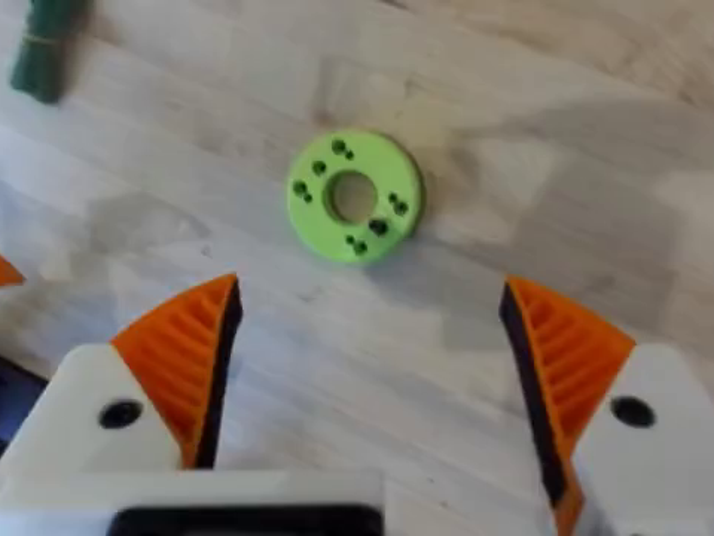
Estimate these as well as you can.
How far from the camera would you say the table seen at column 371, row 291 is?
[a] 38 centimeters
[b] 19 centimeters
[c] 27 centimeters
[a] 38 centimeters
what is distance of the surface at column 171, row 247 to the camera
[a] 90 centimeters
[b] 41 centimeters
[b] 41 centimeters
When you look at this photo, can you tell me which of the two, the surface at column 84, row 465 or the surface at column 435, row 511, is positioned farther away from the camera that took it?
[a] the surface at column 84, row 465
[b] the surface at column 435, row 511
[b] the surface at column 435, row 511
What's nearer the camera in this picture, the surface at column 314, row 191 or the surface at column 183, row 435?
[a] the surface at column 183, row 435
[b] the surface at column 314, row 191
[a] the surface at column 183, row 435
Depth of the surface at column 460, row 328 from the viewer?
[a] 20 centimeters
[b] 37 centimeters
[b] 37 centimeters
How far does the camera sit from the surface at column 537, row 484?
[a] 112 centimeters
[b] 191 centimeters
[c] 66 centimeters
[d] 39 centimeters
[d] 39 centimeters
Distance between the surface at column 183, row 435 and the surface at column 460, row 328 please
[a] 15 centimeters
[b] 28 centimeters
[b] 28 centimeters
